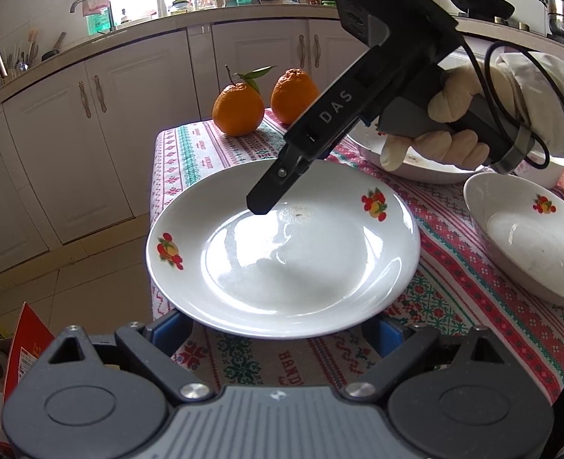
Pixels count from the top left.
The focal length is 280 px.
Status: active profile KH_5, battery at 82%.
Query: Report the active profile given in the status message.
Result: KH_5
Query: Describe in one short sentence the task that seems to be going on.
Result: Grippers are handling a white dish above a cloth-covered table.
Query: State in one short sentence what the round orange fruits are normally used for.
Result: They are normally eaten or squeezed for juice.
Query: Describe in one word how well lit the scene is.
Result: Bright
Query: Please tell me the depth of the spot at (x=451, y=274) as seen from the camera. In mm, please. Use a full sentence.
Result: The distance between the lens and the spot at (x=451, y=274) is 175 millimeters.
